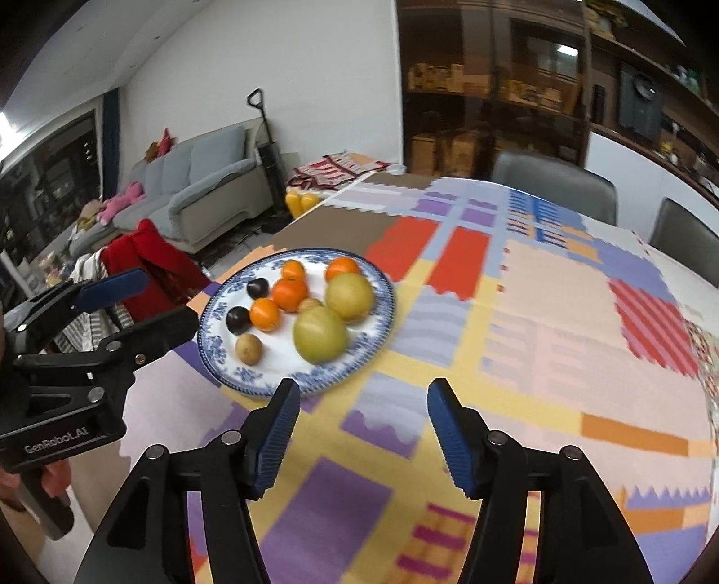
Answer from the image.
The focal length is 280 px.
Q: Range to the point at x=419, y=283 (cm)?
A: 32.3 cm
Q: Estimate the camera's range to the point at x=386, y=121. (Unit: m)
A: 1.357 m
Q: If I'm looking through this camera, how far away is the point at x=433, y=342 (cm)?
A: 25.7 cm
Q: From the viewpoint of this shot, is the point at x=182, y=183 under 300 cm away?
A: yes
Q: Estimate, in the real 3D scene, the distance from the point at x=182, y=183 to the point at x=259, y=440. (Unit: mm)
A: 2947 mm
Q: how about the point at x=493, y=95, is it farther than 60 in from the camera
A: no
